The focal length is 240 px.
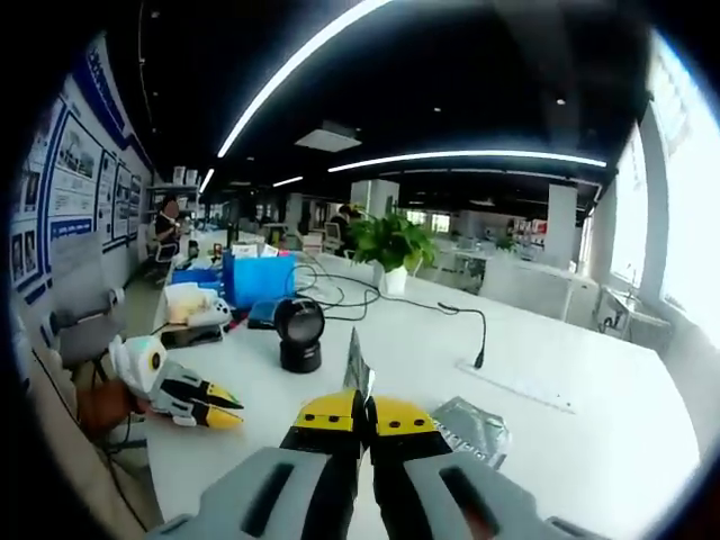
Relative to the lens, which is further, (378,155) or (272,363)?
(378,155)

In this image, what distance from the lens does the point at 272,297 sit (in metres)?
0.717

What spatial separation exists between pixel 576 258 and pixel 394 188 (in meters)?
4.483

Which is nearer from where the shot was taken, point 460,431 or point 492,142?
point 460,431

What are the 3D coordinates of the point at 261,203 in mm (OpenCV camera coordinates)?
(-2818, -1882, 5328)

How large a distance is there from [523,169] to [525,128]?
1.667 m

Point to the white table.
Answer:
[630,450]

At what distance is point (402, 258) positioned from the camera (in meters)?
0.858

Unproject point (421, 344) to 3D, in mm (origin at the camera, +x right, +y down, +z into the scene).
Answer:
(115, 162, 555)

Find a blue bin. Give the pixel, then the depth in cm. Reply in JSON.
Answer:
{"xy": [257, 278], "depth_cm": 66.5}

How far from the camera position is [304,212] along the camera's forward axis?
542.9 cm

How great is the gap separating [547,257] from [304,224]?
17.935 ft

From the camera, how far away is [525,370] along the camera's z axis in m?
0.431

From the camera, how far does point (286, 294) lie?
75.1 centimetres

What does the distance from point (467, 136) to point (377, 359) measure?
3.803m

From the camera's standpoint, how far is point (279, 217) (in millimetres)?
5410

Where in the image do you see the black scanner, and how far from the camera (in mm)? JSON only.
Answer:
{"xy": [299, 334], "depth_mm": 393}

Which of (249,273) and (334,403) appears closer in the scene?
(334,403)

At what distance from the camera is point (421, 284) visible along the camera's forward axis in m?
1.137

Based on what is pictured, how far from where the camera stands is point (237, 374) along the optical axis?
360 millimetres
